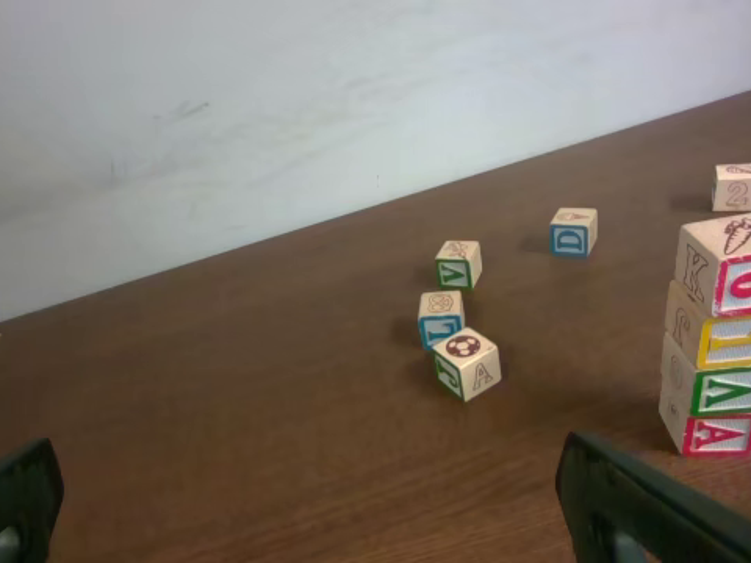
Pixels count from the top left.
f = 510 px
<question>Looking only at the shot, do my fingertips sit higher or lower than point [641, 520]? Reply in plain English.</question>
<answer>The fingertips are higher in the shot.</answer>
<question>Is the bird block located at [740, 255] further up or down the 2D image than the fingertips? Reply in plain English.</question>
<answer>The bird block located at [740, 255] is further up in the 2D image.</answer>
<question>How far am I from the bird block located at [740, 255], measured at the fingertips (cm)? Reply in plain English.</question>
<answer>About 19.7cm.</answer>
